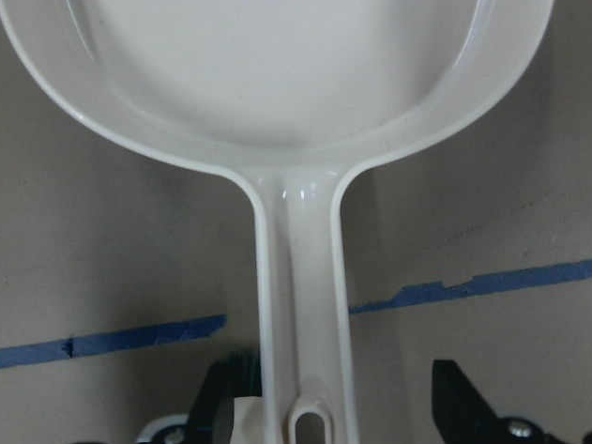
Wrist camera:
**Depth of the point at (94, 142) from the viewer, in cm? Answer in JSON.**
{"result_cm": 20.4}

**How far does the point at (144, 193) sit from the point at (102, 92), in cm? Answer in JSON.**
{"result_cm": 4.8}

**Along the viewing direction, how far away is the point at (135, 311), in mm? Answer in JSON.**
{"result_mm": 216}

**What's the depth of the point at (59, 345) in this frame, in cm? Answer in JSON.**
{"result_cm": 21.6}

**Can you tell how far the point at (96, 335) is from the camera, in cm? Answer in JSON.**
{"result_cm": 21.6}

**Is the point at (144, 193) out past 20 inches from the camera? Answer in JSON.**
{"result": false}

